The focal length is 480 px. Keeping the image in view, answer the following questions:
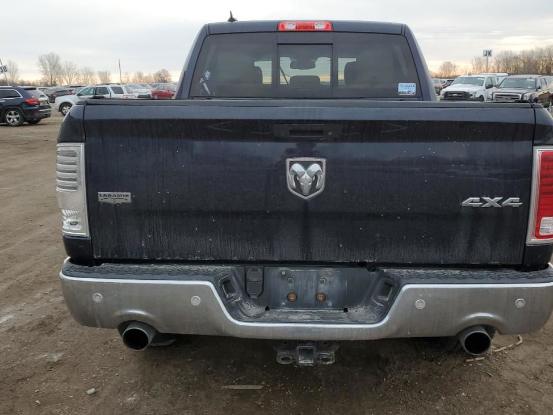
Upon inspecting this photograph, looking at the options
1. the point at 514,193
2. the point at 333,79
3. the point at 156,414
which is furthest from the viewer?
the point at 333,79

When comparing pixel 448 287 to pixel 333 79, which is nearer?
pixel 448 287

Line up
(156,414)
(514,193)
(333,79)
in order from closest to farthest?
1. (514,193)
2. (156,414)
3. (333,79)

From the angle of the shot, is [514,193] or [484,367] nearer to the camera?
[514,193]

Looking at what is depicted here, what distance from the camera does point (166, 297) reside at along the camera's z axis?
7.78 ft

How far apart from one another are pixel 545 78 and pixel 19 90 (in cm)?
2760

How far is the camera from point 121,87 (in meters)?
30.5

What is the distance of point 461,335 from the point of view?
7.84 ft

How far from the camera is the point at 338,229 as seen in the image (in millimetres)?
2382

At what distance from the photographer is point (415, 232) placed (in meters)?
2.35

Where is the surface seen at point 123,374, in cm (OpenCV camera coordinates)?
(-100, 109, 324)

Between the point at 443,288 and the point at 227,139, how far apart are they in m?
1.25

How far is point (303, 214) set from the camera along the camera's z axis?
2370 mm

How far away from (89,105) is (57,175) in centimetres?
39

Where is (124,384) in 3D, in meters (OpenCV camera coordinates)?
(-0.96, 1.12, 3.14)

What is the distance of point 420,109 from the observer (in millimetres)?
2216

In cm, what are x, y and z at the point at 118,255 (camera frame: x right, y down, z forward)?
(-80, 24, 249)

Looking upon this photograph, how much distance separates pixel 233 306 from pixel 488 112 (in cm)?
155

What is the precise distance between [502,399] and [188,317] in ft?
6.37

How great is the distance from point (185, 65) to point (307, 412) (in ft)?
8.93

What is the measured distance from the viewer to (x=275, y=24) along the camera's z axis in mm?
3751

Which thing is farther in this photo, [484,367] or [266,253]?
[484,367]

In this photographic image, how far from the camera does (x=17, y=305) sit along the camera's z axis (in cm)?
428
